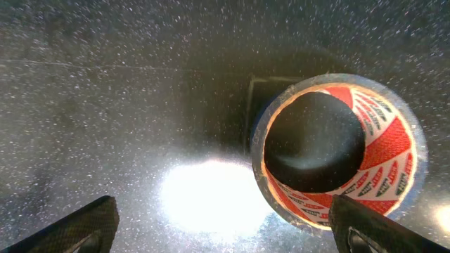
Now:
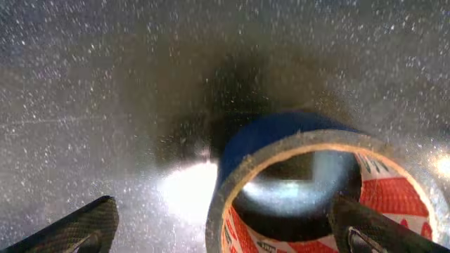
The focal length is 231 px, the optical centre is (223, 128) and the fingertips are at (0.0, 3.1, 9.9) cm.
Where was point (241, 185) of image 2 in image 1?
[284, 105]
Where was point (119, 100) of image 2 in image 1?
[189, 58]
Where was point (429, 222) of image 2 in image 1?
[411, 151]
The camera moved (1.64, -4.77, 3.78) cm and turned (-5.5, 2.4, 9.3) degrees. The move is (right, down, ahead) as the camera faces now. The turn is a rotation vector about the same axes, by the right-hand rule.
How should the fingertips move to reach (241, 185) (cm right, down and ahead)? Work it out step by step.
In image 1: (284, 105)
Lens distortion: small
With the camera's turn undone = (284, 105) rotated by (5.5, -2.4, -9.3) degrees = (268, 74)
Parallax in y = 74 - 185 = -111 px
Pixels from centre = 74 - 128 = -54 px
Depth = (focal length × move down - pixels from centre × move ahead) / parallax = (231 × (-4.77) - (-54) × 3.78) / (-111) = (-1101.87 - (-204.12)) / (-111) = -897.75 / (-111) = 8.1 cm
Right of the camera = (x - centre x) × depth / focal length = (241 - 223) × 8.1 / 231 = 0.6 cm
Down from the camera = (y - centre y) × depth / focal length = (185 - 128) × 8.1 / 231 = 2.0 cm
Offset = (right, down, depth) - fingertips = (0.6, 2.0, 8.1) - (0.0, 3.1, 9.9) = (0.6, -1.1, -1.8) cm
If I closed now, would that point be between the fingertips? no
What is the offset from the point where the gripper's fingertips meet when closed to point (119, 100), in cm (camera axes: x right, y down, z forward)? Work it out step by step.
In image 1: (189, 58)
Lens distortion: small
With the camera's turn undone = (189, 58) rotated by (5.5, -2.4, -9.3) degrees = (165, 40)
Parallax in y = 40 - 100 = -60 px
Pixels from centre = 40 - 128 = -88 px
Depth = (focal length × move down - pixels from centre × move ahead) / parallax = (231 × (-4.77) - (-88) × 3.78) / (-60) = (-1101.87 - (-332.64)) / (-60) = -769.23 / (-60) = 12.8 cm
Right of the camera = (x - centre x) × depth / focal length = (119 - 223) × 12.8 / 231 = -5.8 cm
Down from the camera = (y - centre y) × depth / focal length = (100 - 128) × 12.8 / 231 = -1.6 cm
Offset = (right, down, depth) - fingertips = (-5.8, -1.6, 12.8) - (0.0, 3.1, 9.9) = (-5.8, -4.7, 2.9) cm
If I closed now, would that point be between the fingertips? no
